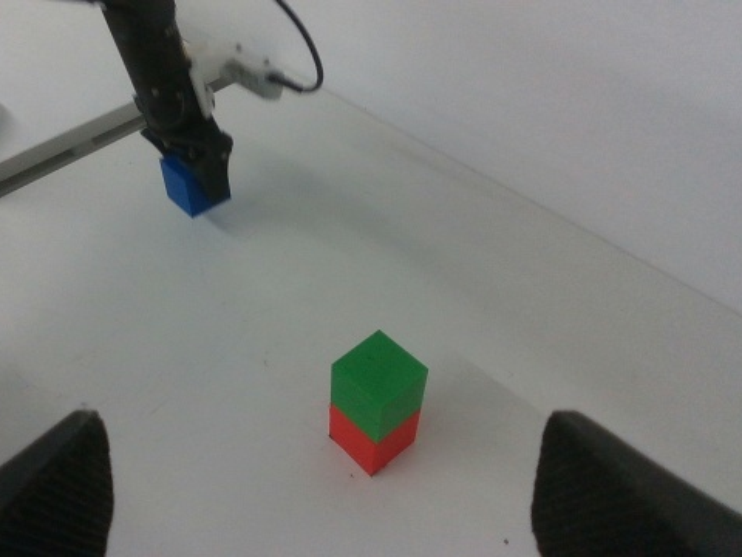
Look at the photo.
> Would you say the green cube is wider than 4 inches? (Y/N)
N.
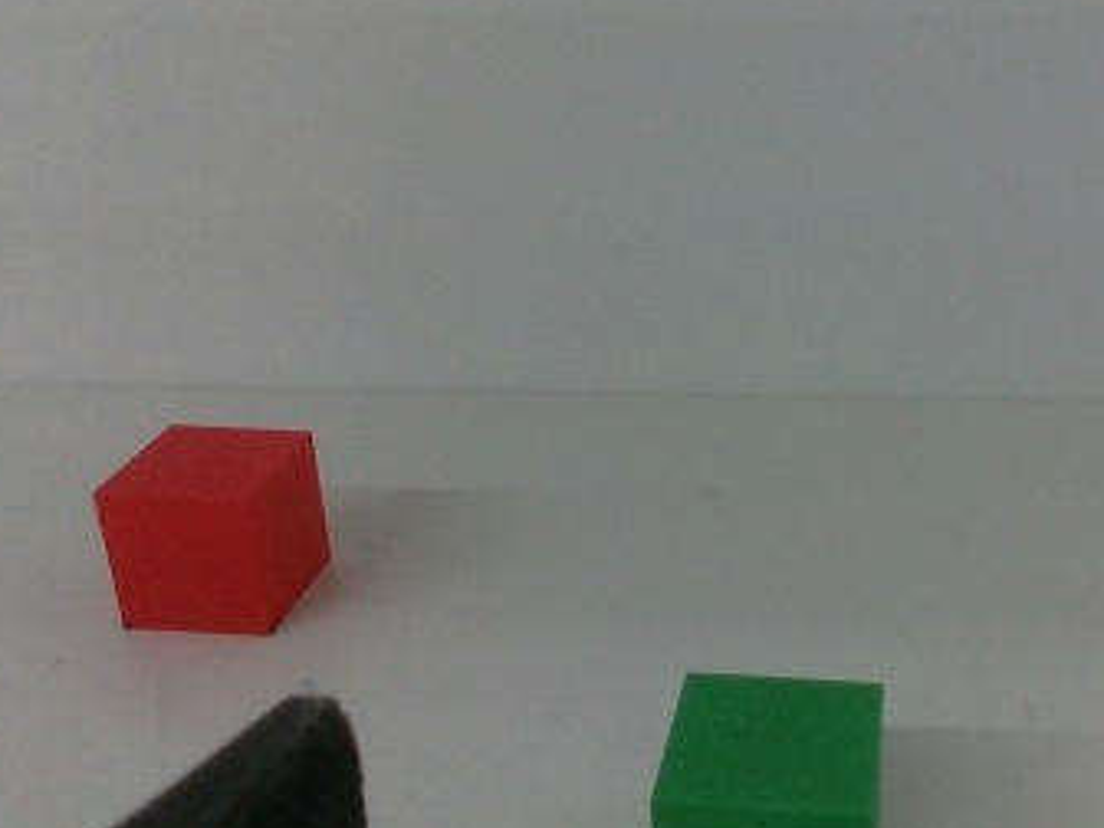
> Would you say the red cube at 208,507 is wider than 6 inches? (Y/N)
N.
